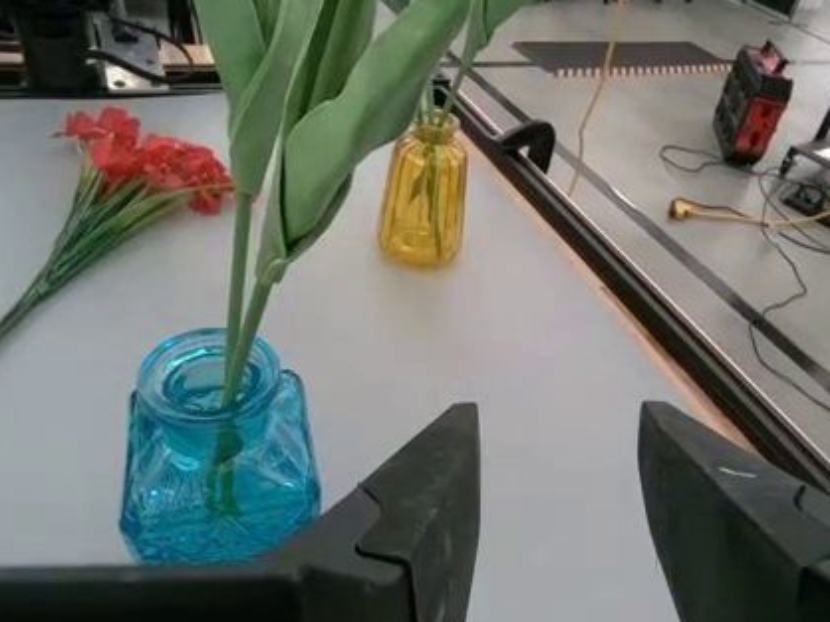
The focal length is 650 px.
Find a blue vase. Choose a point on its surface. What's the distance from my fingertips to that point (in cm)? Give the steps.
Where the fingertips would meet: pixel (565, 436), depth ≈ 10.9 cm
Blue vase: pixel (223, 450), depth ≈ 22.6 cm
Forward = object depth − fingertip depth = 22.6 − 10.9 = 11.7 cm
Right of the fingertips ≈ -10.8 cm
Down from the fingertips ≈ 2.5 cm
Total distance = √(forward² + right² + down²) = √(11.7² + (-10.8)² + 2.5²) = 16.1 cm
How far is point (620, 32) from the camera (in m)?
4.964
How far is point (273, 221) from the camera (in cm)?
15.6
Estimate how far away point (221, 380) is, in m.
0.230
